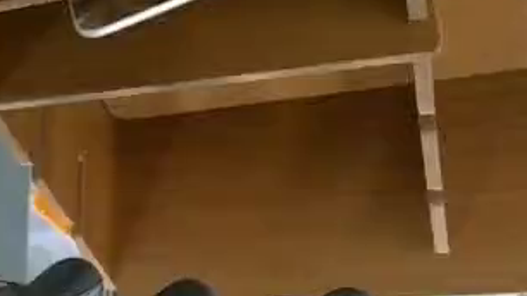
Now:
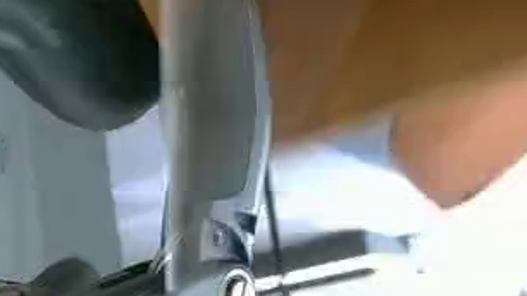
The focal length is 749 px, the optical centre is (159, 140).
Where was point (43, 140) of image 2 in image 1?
out of view
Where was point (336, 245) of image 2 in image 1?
hidden
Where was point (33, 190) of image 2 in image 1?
out of view
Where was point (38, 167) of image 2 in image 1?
out of view
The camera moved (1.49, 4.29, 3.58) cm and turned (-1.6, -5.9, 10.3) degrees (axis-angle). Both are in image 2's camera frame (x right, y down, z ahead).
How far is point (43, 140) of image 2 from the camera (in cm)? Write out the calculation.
Match in image 1: out of view, so can't triangulate
Depth by eye: about 129.5 cm
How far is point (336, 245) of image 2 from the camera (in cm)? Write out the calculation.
Match in image 1: hidden, so can't triangulate
Depth by eye: about 554.2 cm
